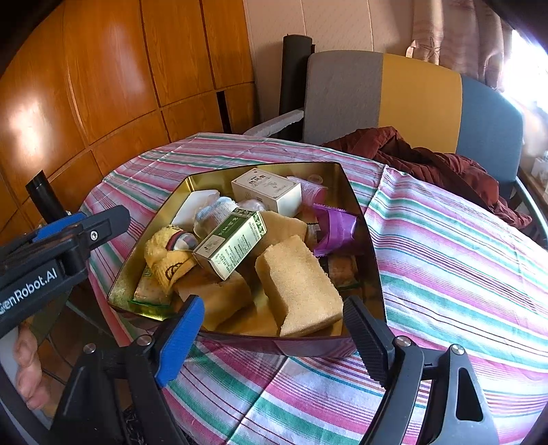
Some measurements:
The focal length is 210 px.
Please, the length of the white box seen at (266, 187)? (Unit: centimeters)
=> 11.1 cm
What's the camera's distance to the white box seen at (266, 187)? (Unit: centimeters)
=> 28.3 cm
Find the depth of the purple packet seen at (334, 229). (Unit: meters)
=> 0.205 m
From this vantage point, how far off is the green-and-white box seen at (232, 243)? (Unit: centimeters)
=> 18.8 cm
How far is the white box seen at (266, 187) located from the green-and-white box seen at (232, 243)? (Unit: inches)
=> 4.9 in
